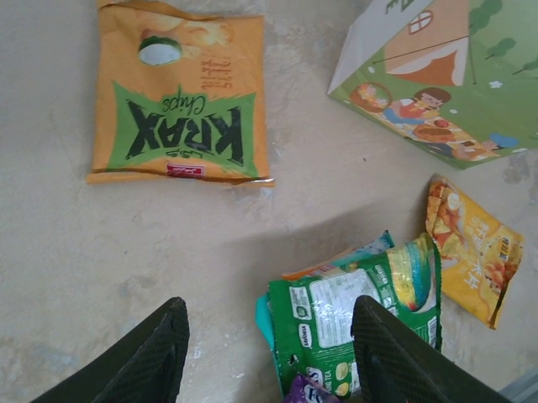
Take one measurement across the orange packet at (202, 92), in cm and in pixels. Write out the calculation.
Physical size ≈ 14.5 cm
Opposite edges: (97, 91), (263, 94)
Size in pixels = √((263 − 97)² + (94 − 91)²) = 166 px
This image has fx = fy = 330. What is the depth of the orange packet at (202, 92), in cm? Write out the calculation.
Depth = focal length × physical size / size in pixels = 330 × 14.5 / 166 = 28.8 cm
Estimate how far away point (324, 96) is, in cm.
37.6
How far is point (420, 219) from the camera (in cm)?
39.2
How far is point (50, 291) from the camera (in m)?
0.259
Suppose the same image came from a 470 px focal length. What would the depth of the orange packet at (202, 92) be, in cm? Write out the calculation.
Depth = focal length × physical size / size in pixels = 470 × 14.5 / 166 = 41.1 cm
